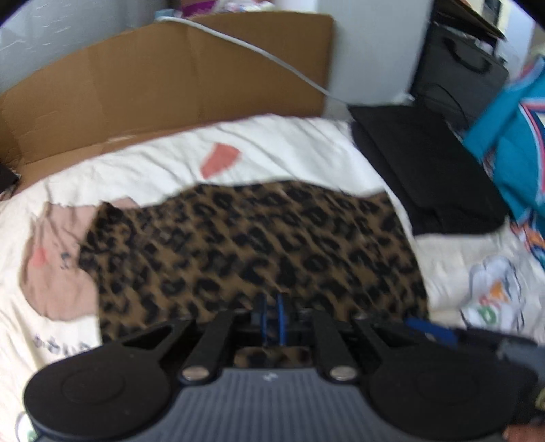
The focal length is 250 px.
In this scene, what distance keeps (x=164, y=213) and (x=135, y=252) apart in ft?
0.161

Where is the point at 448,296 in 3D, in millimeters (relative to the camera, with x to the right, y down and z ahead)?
(194, 62, 221)

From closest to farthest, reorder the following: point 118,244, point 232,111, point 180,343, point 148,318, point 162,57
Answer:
point 180,343 < point 148,318 < point 118,244 < point 162,57 < point 232,111

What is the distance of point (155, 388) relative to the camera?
0.161ft

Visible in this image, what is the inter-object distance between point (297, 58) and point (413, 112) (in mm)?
241

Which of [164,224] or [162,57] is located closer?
[164,224]

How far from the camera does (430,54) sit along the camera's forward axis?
1.536 feet

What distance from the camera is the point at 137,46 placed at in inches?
10.83

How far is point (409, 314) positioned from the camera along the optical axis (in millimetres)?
202

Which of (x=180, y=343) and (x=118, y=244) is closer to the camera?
(x=180, y=343)

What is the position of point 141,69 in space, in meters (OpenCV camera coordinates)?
(-0.222, -0.294, 0.313)

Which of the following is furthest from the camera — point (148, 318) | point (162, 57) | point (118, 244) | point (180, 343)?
point (162, 57)

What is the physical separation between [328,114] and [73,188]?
18.12 inches

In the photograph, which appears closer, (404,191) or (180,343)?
(180,343)

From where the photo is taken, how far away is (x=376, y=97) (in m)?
0.446

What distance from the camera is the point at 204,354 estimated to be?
2.67 inches

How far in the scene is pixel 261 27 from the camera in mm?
314

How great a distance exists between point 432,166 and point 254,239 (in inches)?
11.68

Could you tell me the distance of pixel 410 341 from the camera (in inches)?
2.75

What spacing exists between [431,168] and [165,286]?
14.81 inches

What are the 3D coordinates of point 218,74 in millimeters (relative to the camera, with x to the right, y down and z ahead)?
(-91, -290, 360)

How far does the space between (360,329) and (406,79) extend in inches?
22.74

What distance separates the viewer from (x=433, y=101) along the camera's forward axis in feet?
1.890
